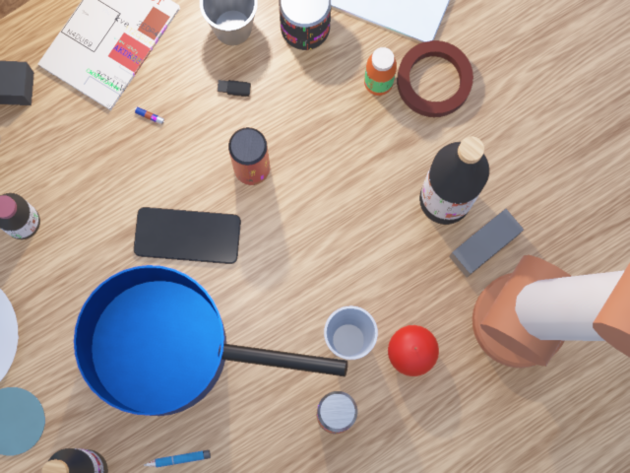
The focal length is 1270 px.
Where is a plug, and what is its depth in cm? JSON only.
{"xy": [234, 88], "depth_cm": 185.7}
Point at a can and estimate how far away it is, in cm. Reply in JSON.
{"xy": [304, 22], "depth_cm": 177.3}
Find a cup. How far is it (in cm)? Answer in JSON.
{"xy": [229, 18], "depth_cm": 188.4}
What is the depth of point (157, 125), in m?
1.86
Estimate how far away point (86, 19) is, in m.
1.88
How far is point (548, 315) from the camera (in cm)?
152.0
